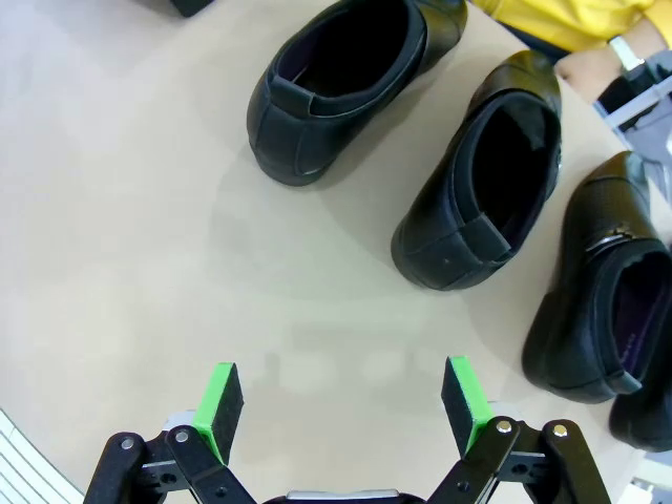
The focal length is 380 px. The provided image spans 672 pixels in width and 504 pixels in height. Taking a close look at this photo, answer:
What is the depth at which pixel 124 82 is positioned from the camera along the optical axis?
0.868ft

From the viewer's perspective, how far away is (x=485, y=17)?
0.33 m

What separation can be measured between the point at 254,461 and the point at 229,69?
30.2 centimetres

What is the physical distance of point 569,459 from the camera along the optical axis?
0.07m

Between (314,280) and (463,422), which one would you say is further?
(314,280)

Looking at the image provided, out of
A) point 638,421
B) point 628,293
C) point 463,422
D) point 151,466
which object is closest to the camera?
point 151,466

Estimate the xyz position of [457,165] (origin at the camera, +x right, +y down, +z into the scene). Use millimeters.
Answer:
(68, -52, 200)

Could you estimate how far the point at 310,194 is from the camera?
274mm

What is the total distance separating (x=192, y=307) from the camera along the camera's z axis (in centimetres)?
24.9

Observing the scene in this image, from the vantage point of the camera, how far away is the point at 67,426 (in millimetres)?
218

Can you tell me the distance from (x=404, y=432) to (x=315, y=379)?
0.257 feet

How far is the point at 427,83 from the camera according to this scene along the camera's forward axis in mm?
305

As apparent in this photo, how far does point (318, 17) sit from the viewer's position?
0.657 feet

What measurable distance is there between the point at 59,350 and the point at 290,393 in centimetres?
17.8

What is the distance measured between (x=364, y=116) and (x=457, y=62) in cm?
17.8

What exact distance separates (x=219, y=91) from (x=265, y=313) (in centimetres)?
17.7

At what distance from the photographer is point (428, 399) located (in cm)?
26.4

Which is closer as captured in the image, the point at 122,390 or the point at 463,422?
the point at 463,422

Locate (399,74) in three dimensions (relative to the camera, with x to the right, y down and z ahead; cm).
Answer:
(3.7, -10.4, 19.7)

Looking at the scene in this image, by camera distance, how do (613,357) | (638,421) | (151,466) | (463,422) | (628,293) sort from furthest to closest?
1. (638,421)
2. (628,293)
3. (613,357)
4. (463,422)
5. (151,466)

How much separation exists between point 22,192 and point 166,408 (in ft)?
0.70

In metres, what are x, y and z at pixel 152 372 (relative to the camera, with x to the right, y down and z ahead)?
(-0.127, 0.079, 0.238)
